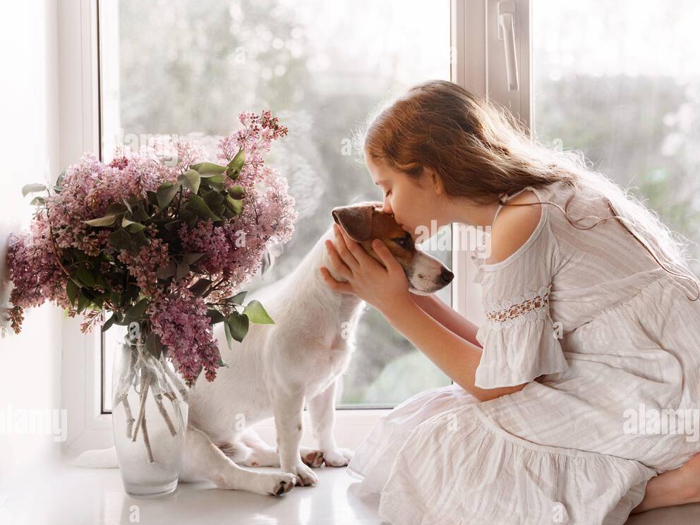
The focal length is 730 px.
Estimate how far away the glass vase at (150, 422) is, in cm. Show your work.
Endpoints: (137, 330), (137, 497)
Real span ≈ 32.2 cm
Span in the image = 497 - 330 = 167 px
Depth = focal length × real span / span in the image = 730 × 32.2 / 167 = 140.8 cm
